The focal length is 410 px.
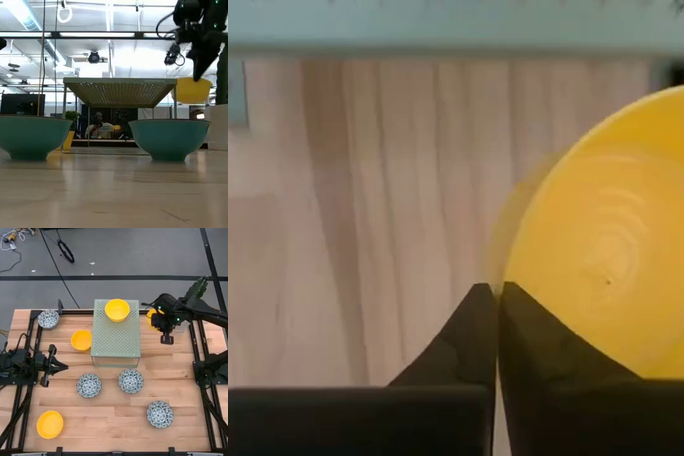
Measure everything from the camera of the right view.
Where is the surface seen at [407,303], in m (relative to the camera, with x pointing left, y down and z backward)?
(0.035, 0.054, -0.293)

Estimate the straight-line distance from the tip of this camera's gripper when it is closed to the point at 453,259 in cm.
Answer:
18.9

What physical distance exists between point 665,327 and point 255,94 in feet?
0.893

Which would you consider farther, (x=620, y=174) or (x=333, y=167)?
(x=333, y=167)

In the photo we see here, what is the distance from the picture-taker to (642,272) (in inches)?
5.80

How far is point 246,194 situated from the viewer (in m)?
0.273

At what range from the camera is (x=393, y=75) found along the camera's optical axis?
285 mm

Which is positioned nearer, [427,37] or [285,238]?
[427,37]

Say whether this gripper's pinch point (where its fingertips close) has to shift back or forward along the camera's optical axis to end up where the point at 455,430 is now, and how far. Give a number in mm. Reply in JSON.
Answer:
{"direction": "back", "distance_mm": 74}

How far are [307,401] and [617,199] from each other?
128 millimetres

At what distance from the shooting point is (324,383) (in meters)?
0.287

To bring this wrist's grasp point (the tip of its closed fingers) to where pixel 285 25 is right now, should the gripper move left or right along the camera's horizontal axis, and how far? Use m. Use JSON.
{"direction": "left", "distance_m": 0.065}

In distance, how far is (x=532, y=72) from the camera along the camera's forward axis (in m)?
0.302

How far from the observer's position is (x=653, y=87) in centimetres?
31.9

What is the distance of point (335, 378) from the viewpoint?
28.8cm

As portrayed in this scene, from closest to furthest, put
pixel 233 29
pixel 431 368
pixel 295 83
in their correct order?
pixel 431 368 < pixel 233 29 < pixel 295 83

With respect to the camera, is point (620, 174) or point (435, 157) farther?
point (435, 157)

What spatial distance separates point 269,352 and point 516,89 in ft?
0.837

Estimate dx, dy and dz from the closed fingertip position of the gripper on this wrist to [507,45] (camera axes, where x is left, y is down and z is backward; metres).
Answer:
(-0.008, -0.083, -0.036)

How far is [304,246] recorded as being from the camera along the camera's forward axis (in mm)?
280

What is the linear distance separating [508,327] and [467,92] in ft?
0.791

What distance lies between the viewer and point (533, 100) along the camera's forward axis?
0.302 m

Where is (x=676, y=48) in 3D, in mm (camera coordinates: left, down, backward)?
(-84, -68, -156)

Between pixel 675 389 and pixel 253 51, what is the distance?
0.149 meters

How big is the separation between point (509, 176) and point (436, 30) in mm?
171

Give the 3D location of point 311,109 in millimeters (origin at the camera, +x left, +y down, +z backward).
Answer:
(98, -80, -277)

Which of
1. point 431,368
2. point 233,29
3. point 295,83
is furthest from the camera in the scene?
point 295,83
